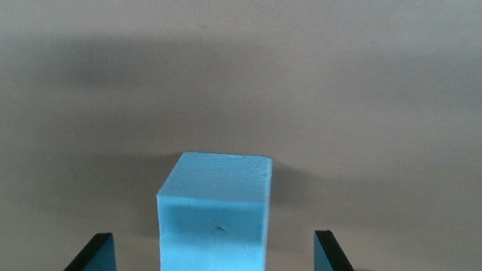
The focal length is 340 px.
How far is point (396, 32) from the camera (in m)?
0.192
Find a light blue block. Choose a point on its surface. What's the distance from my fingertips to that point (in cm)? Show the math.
Where the fingertips would meet: pixel (215, 241), depth ≈ 16.4 cm
Light blue block: pixel (214, 226), depth ≈ 16.8 cm
Ahead = object depth − fingertip depth = 16.8 − 16.4 = 0.4 cm
Right of the fingertips ≈ -0.1 cm
Down from the fingertips ≈ -0.6 cm
Straight-line distance = √(ahead² + right² + down²) = √(0.4² + (-0.1)² + (-0.6)²) = 0.7 cm
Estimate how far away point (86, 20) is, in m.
0.213
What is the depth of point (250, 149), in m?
0.224
